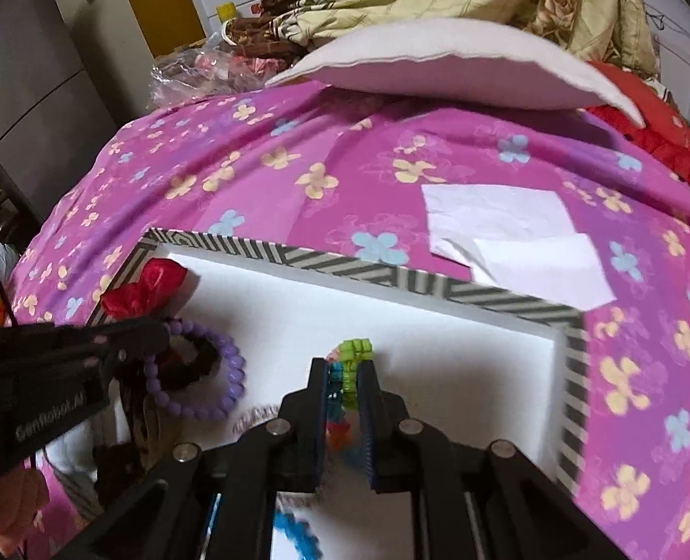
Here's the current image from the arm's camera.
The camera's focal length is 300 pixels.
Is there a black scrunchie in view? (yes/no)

yes

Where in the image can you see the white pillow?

(440,68)

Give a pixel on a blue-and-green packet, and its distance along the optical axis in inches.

I can't tell, because I don't see any blue-and-green packet.

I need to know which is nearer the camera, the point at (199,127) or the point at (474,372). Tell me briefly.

It's the point at (474,372).

